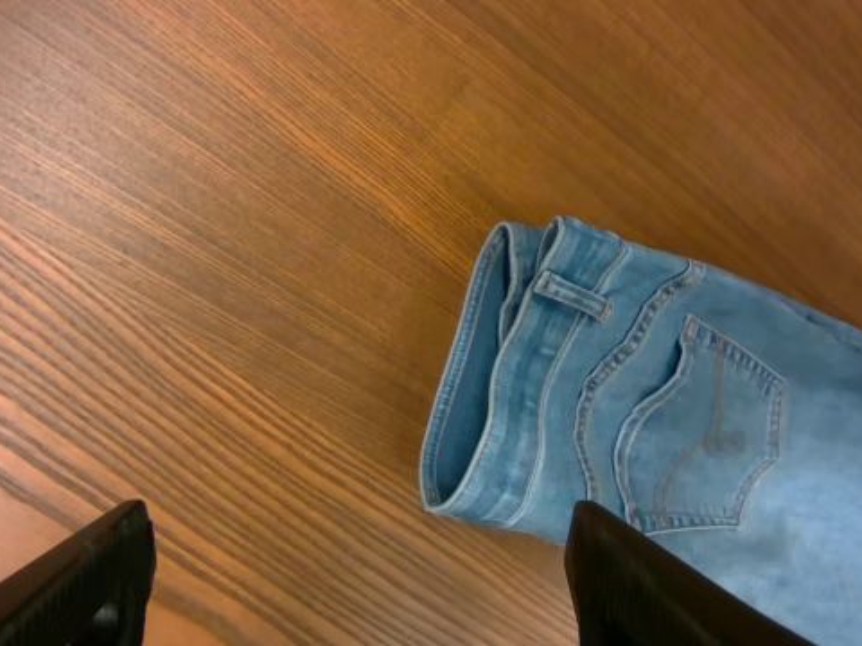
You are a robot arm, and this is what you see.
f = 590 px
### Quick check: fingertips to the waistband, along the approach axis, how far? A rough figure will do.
216 millimeters.

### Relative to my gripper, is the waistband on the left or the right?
Right.

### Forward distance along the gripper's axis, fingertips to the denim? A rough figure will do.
214 millimeters.

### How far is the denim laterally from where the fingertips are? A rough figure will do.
170 millimeters right.

